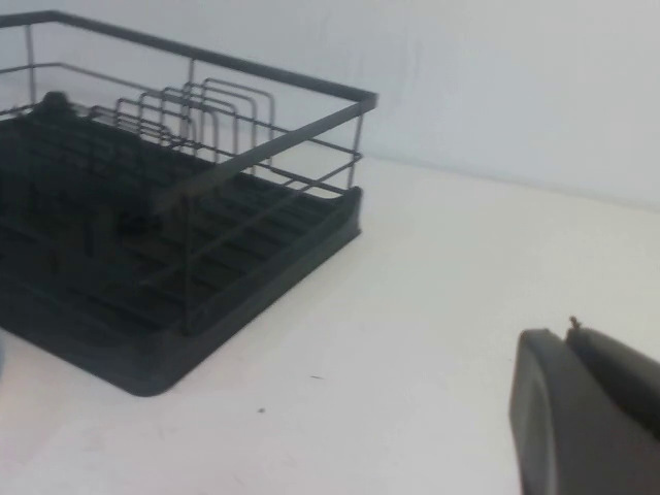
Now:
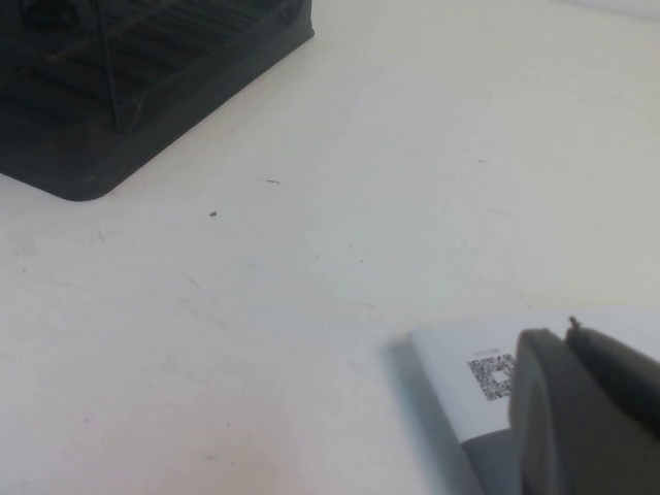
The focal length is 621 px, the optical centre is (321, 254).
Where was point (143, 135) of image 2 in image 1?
[207, 335]
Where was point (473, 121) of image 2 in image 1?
[508, 322]
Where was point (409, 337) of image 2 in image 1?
out of view
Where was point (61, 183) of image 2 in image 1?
[131, 378]
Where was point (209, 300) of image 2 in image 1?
out of view
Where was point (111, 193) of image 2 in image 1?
[173, 387]
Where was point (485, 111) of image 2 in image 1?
[519, 313]
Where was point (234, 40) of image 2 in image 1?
[292, 245]
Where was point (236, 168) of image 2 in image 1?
[286, 365]
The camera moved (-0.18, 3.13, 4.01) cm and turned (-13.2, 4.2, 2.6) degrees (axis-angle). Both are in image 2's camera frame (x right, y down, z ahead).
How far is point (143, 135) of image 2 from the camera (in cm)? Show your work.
In image 1: (207, 335)
Lens distortion: small
With the camera's turn undone = (207, 335) rotated by (13.2, -4.2, -2.6) degrees = (160, 198)
Disparity in y = 198 − 135 = 63 px
Pixels from centre = 198 − 254 = -56 px
Depth = (focal length × move down − pixels from centre × move ahead) ÷ disparity = (621 × 3.13 − (-56) × 4.01) ÷ 63 = (1943.73 − (-224.56)) ÷ 63 = 2168.29 ÷ 63 = 34.4 cm
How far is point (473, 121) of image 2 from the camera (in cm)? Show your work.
In image 1: (508, 322)
Lens distortion: small
With the camera's turn undone = (508, 322) rotated by (13.2, -4.2, -2.6) degrees = (459, 171)
Disparity in y = 171 − 121 = 50 px
Pixels from centre = 171 − 254 = -83 px
Depth = (focal length × move down − pixels from centre × move ahead) ÷ disparity = (621 × 3.13 − (-83) × 4.01) ÷ 50 = (1943.73 − (-332.83)) ÷ 50 = 2276.56 ÷ 50 = 45.5 cm
